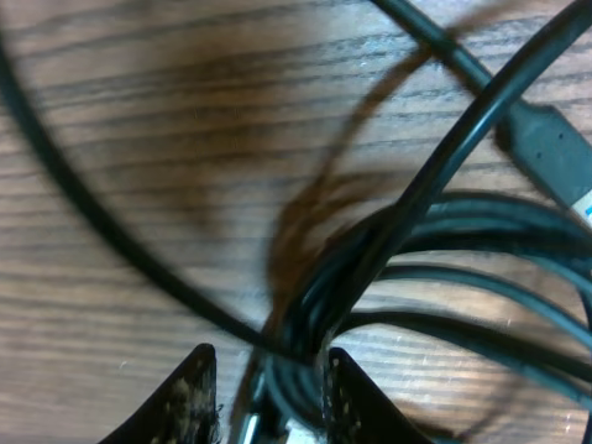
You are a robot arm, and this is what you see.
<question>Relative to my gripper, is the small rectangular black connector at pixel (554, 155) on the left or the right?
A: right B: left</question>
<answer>A: right</answer>
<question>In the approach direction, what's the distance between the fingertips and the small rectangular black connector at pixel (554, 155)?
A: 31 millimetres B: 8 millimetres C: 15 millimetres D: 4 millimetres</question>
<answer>A: 31 millimetres</answer>
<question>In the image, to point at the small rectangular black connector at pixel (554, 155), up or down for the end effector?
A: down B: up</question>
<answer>B: up</answer>
